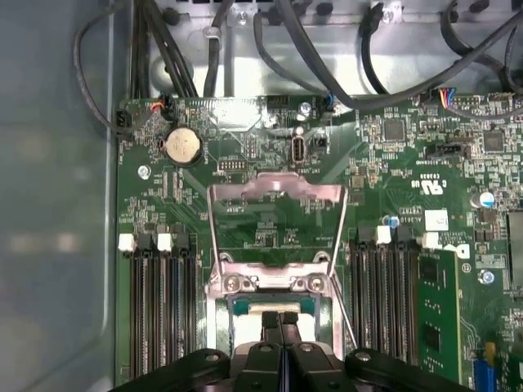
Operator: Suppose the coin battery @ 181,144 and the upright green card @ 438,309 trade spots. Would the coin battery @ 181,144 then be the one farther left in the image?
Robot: no
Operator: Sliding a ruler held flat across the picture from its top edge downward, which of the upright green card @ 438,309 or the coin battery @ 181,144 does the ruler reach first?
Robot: the coin battery
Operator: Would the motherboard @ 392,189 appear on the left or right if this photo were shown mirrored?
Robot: left
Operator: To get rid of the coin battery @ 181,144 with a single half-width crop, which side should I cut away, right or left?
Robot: left
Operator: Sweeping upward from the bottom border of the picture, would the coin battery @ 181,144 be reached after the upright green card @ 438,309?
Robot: yes
